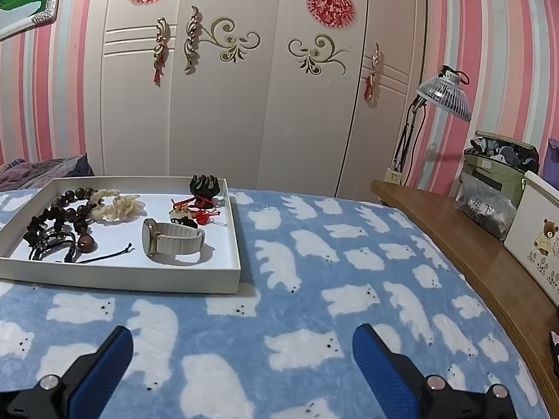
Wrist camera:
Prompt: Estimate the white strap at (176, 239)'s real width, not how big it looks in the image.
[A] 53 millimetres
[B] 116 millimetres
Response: [A] 53 millimetres

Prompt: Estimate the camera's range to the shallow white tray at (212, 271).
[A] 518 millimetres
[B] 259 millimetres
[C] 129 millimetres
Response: [B] 259 millimetres

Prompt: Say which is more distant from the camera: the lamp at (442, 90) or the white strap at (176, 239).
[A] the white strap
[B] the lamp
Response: [B] the lamp

